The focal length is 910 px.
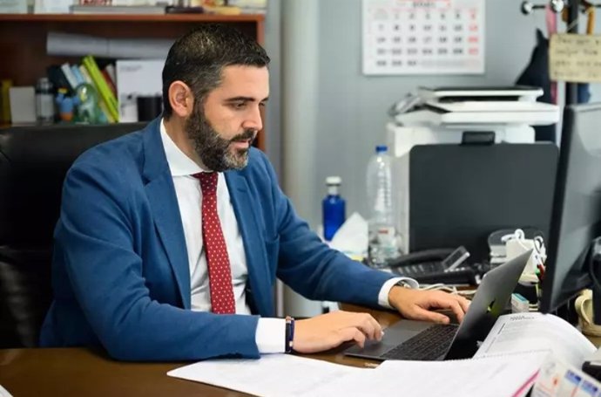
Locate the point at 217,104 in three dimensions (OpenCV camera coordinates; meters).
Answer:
(-0.17, -0.19, 1.84)

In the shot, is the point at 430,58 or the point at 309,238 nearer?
the point at 309,238

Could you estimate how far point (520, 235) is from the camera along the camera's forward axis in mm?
2283

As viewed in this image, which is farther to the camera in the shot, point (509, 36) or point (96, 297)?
point (509, 36)

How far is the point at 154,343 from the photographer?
154 cm

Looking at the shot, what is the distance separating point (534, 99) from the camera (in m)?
2.72

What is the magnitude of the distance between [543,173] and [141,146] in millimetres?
1171

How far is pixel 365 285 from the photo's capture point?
1.90m

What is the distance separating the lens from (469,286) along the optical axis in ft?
7.14

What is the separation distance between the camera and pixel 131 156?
1813mm

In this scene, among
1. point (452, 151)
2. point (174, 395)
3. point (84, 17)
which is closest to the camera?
point (174, 395)

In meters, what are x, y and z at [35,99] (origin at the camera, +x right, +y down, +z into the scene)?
(-0.95, -0.35, 3.26)

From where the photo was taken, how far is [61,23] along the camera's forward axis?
3.30m

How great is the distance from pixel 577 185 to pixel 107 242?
0.82 m

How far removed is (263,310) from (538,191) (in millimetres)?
911

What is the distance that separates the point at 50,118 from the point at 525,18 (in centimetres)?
179

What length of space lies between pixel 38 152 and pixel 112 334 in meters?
0.57

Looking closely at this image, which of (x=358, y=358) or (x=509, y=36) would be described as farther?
(x=509, y=36)

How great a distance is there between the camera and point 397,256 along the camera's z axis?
2482 mm

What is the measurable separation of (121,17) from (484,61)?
1.35 meters

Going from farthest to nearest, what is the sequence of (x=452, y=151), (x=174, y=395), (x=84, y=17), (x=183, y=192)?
(x=84, y=17) > (x=452, y=151) > (x=183, y=192) > (x=174, y=395)

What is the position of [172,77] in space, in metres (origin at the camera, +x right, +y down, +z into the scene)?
(-0.26, -0.25, 1.87)

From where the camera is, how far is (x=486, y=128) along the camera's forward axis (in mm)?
2615
